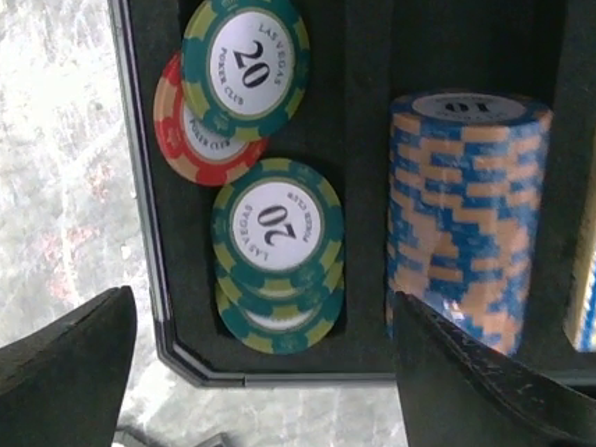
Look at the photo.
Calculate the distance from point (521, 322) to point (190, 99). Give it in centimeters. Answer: 10.7
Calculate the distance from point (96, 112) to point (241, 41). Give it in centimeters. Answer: 8.0
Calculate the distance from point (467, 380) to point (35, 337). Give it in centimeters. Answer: 7.4
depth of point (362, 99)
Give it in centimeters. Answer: 15.2
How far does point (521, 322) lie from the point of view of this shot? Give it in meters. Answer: 0.167
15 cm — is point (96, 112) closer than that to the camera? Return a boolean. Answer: false
